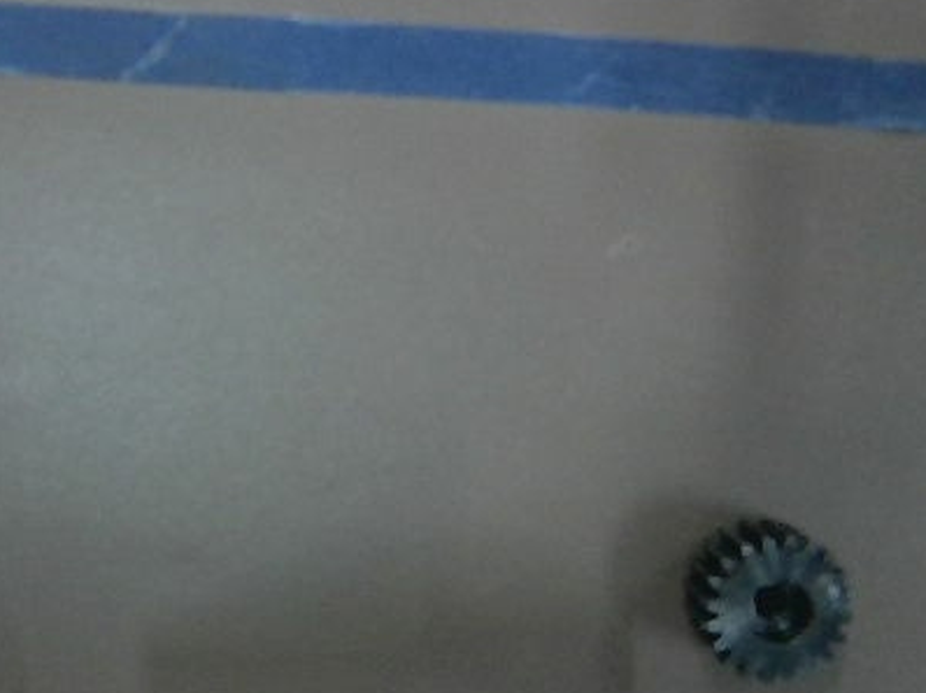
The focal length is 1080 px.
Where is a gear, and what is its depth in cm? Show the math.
Pixel: (764, 589)
Edges: (699, 555), (835, 646)
Size in pixels = √((835 − 699)² + (646 − 555)²) = 164 px
True size ≈ 2.3 cm
Distance from the camera = focal length × true size ÷ size in pixels = 1080 × 2.3 ÷ 164 = 15.1 cm
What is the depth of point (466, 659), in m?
0.165
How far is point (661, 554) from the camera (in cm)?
16.3
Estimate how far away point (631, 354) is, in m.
0.160
